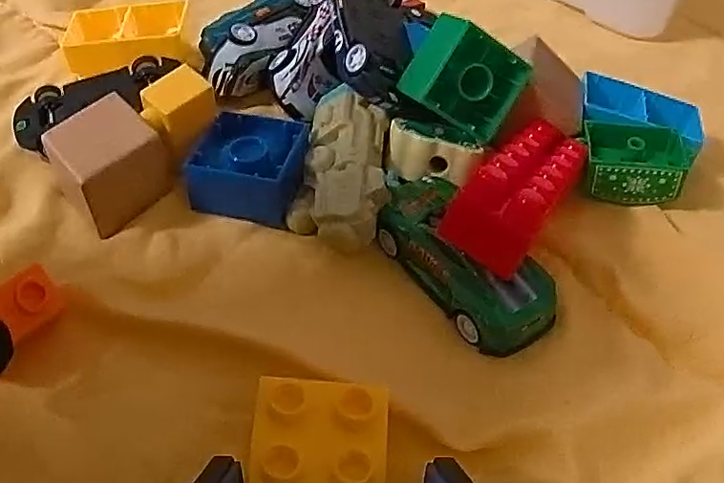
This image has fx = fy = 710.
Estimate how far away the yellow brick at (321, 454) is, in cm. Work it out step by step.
Physical size ≈ 3.1 cm
Endpoints: (250, 448), (387, 461)
Size in pixels = √((387 − 250)² + (461 − 448)²) = 138 px
Distance from the camera = focal length × physical size / size in pixels = 710 × 3.1 / 138 = 15.9 cm
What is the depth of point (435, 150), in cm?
22.4
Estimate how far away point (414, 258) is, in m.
0.209
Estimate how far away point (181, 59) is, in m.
0.257
